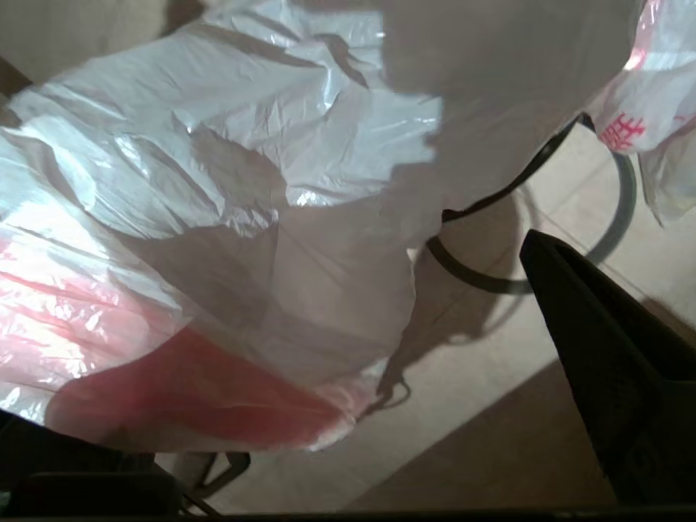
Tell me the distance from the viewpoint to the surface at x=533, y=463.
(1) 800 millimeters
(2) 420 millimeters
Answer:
1
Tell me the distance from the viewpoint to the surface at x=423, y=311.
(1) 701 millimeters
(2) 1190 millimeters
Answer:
1
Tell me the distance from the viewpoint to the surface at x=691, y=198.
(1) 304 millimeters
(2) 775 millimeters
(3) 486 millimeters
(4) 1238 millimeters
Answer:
3
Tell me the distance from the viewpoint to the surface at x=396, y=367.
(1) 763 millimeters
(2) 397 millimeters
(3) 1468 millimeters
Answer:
1
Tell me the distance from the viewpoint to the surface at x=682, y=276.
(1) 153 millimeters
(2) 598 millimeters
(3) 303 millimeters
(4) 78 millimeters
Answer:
2
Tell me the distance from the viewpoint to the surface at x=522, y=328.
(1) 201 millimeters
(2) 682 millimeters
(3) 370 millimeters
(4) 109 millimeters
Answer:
2
